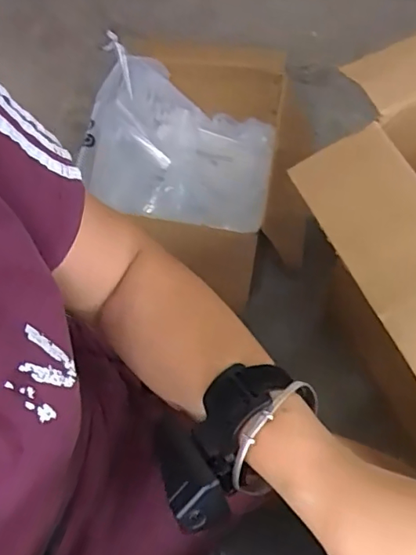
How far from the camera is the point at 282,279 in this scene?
1141 millimetres

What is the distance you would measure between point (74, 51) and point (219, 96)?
58.0 centimetres

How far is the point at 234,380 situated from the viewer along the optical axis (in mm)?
309

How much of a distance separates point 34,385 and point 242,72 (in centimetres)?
110.9

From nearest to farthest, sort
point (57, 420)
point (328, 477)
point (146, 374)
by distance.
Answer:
point (328, 477)
point (57, 420)
point (146, 374)

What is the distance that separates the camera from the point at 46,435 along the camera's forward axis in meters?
0.298

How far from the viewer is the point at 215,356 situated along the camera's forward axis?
331mm

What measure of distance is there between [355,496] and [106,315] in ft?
0.671

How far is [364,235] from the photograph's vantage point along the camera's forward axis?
596 mm

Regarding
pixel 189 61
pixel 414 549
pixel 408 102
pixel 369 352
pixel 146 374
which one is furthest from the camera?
pixel 189 61

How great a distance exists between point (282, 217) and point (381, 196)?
546 millimetres

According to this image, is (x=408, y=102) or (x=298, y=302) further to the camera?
(x=298, y=302)

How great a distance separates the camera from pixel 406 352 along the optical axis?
0.550 metres

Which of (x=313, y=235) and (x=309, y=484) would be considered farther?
(x=313, y=235)

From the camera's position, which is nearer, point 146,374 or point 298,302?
point 146,374

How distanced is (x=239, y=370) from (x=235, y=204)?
2.891 ft

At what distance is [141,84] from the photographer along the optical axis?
1283 mm

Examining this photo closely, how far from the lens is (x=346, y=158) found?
2.081 ft

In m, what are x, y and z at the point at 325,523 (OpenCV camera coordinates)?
(0.056, 0.117, 0.256)

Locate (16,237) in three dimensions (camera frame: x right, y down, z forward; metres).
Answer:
(-0.096, -0.020, 0.272)

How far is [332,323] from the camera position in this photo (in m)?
1.090

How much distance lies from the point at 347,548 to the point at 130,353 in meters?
0.188

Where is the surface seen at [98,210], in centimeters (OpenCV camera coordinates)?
(-7.6, -4.6, 37.6)
